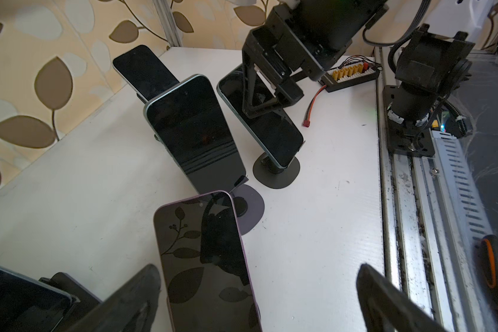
From the end effector fingertips to the phone stand at (274, 176) it is 255 mm.
Your fingertips get to the purple-edged phone at (212, 307) if you move the hand 38 mm to the left, 86 mm down and 32 mm forward.
The camera sees the dark phone at (185, 116) at a depth of 199 mm.
In the tool frame, the up-or-down offset from the tool line to the dark phone at (185, 116) is 36 mm up.
The TCP must translate sideways to align with the dark phone at (185, 116), by 74 mm to the left.
